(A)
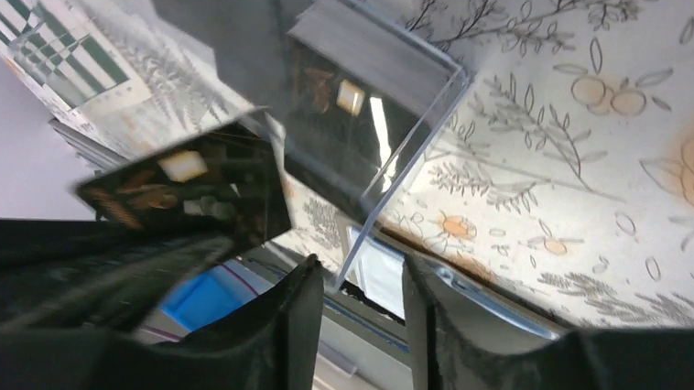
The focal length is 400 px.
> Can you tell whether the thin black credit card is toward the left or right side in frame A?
left
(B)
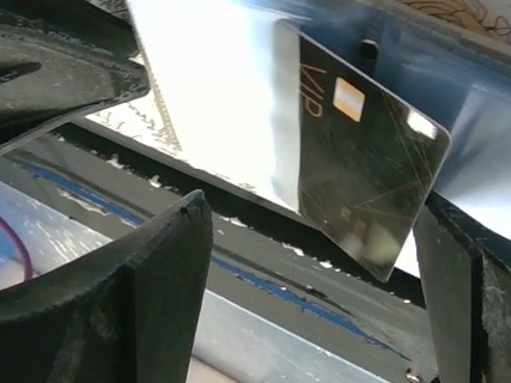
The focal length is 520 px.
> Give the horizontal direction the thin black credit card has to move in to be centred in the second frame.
left
